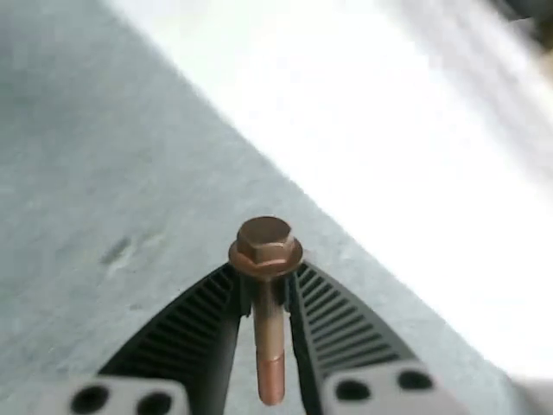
Quick one: point <288, 277> or point <529, 144>, which is farther out from the camera? Answer in a sentence.
=> That would be point <529, 144>.
hey which is further back, point <92, 128> or point <239, 194>
Answer in a sentence.
=> Point <239, 194> sits farther back.
Could you work out the distance between point <529, 144> and point <160, 69>? A rough figure will do. Answer in a sentence.
=> The distance is about 371 mm.
What's the z-distance of point <160, 69> from the camera? A rough figure will do. Tell me briefly.
=> About 429 mm.
does point <401, 156> exceed 200 mm in distance from the camera
=> Yes.
Guess how far point <51, 326> is from the lens. A rough figure will do. Tell me briefly.
=> Approximately 296 mm.
Based on this photo, what's the distance between point <288, 277> and point <51, 326>? A rough figure will do. Tell me briefly.
=> Estimated: 260 mm.
